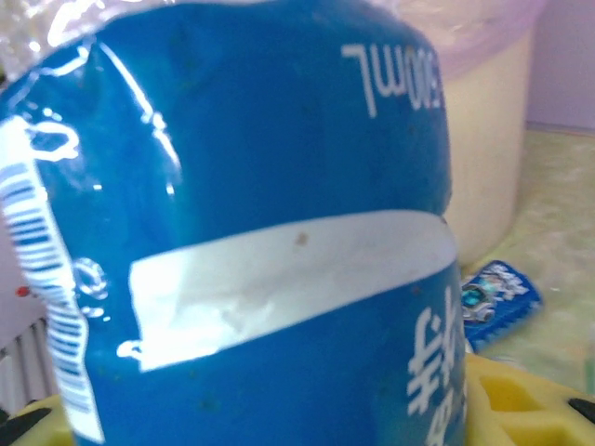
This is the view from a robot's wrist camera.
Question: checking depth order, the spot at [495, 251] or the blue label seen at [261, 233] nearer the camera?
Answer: the blue label seen at [261, 233]

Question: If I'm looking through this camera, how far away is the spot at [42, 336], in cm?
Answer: 61.6 centimetres

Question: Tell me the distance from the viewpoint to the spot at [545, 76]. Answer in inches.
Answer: 18.9 inches

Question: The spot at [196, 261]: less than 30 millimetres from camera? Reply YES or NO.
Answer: NO

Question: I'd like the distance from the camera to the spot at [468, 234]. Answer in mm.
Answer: 367 millimetres

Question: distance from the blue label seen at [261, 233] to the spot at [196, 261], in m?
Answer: 0.010 metres

